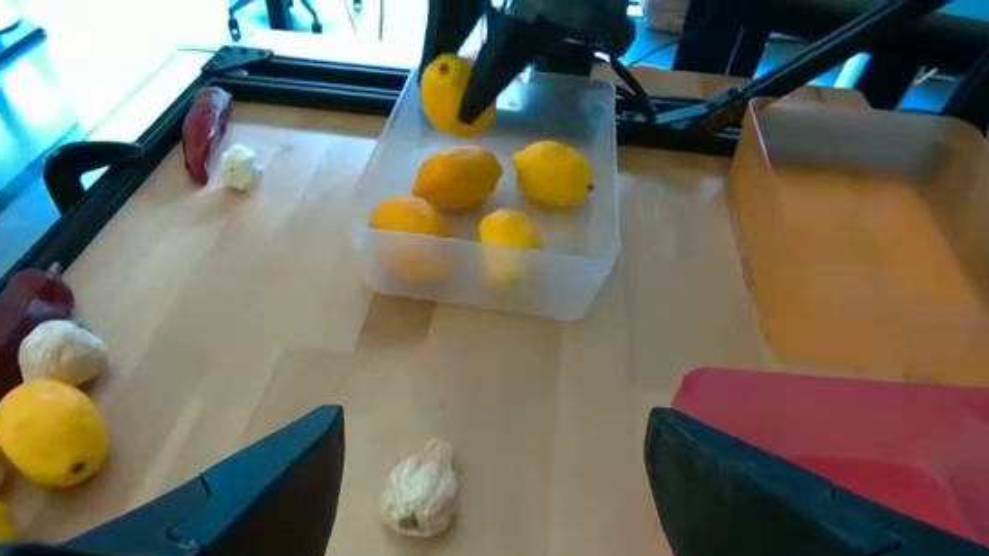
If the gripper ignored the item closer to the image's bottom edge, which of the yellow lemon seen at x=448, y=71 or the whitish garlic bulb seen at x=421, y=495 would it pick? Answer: The yellow lemon.
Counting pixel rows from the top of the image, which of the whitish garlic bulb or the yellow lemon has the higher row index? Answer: The whitish garlic bulb.
